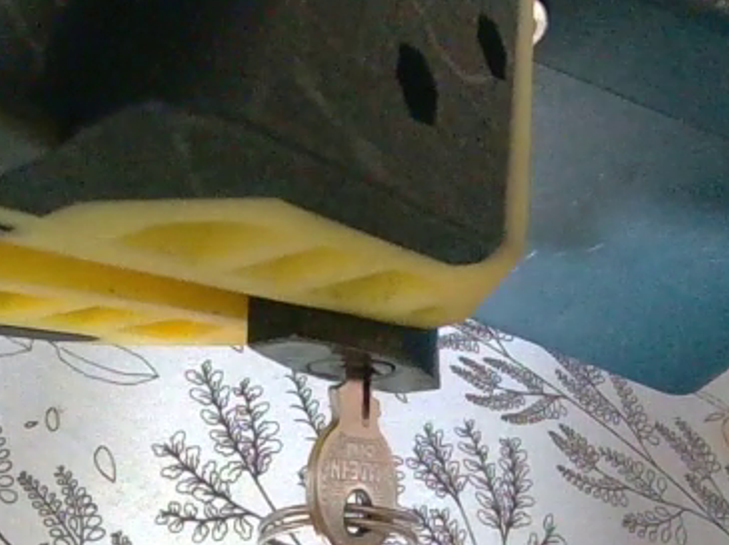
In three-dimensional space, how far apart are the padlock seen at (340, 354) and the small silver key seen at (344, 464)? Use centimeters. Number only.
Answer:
1.3
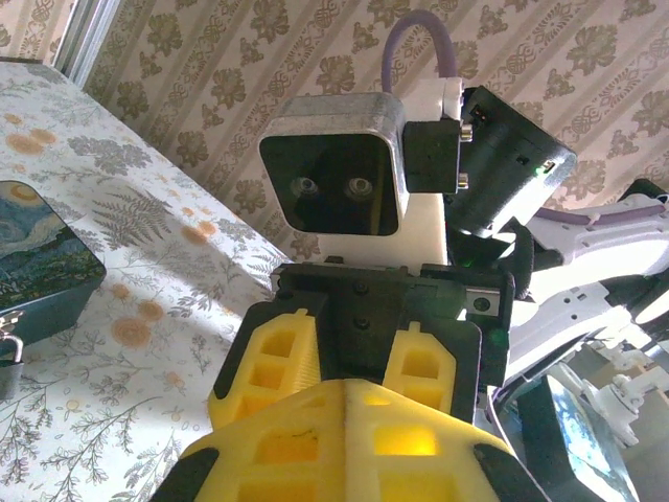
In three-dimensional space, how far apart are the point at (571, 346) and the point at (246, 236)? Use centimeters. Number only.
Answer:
51.0
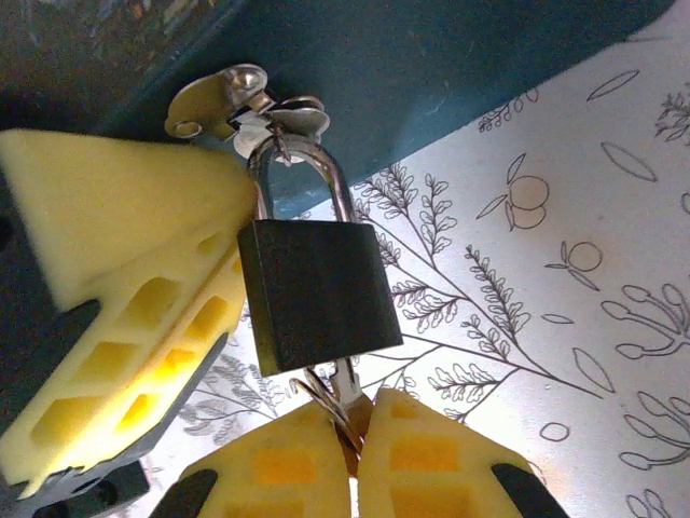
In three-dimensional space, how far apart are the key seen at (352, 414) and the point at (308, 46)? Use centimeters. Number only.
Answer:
6.5
